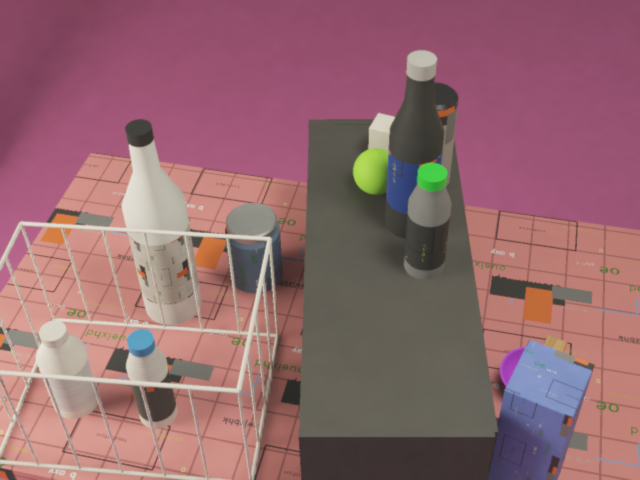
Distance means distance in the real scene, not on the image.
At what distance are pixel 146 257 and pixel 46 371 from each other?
18.1cm

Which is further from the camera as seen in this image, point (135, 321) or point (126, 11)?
point (126, 11)

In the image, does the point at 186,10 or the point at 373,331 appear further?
the point at 186,10

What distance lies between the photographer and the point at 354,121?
1.230m

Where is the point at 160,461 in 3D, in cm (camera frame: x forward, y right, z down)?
(101.8, -17.9, 24.9)

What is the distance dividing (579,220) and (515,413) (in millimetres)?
1737

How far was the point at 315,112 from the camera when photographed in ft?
9.524

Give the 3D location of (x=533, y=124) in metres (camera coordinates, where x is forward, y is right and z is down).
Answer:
(2.839, 0.668, -0.361)

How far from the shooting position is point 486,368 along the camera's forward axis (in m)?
0.934

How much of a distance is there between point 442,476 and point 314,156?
451 mm

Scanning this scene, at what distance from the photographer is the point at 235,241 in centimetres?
118.1

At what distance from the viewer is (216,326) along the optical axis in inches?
47.39

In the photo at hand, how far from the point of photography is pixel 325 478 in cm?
93.4

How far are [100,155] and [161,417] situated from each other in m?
0.542

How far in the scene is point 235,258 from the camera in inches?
47.18

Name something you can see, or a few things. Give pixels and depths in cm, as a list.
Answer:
- bottle (150,370): 101.9 cm

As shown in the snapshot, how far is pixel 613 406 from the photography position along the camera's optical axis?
1103mm

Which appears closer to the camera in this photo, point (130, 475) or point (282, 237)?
point (130, 475)
